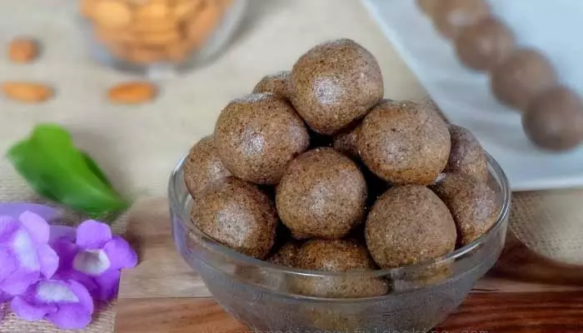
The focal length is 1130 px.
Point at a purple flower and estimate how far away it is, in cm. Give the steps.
Pixel: (95, 258)
Edges: (67, 235), (118, 279)
Span in the image = √((118 − 67)² + (279 − 235)²) = 67 px
Real span ≈ 3.1 cm
Depth = focal length × real span / span in the image = 1130 × 3.1 / 67 = 52.3 cm
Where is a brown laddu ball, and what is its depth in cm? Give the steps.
Pixel: (336, 264)
Edges: (296, 262), (386, 283)
Span in the image = √((386 − 296)² + (283 − 262)²) = 92 px
Real span ≈ 3.4 cm
Depth = focal length × real span / span in the image = 1130 × 3.4 / 92 = 41.8 cm
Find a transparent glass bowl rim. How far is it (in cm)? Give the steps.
Pixel: (363, 275)
Edges: (171, 217), (495, 235)
Span in the image = √((495 − 171)² + (235 − 217)²) = 324 px
Real span ≈ 12.3 cm
Depth = focal length × real span / span in the image = 1130 × 12.3 / 324 = 42.9 cm
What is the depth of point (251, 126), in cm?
43.3
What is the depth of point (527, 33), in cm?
67.2
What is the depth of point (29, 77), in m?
0.761
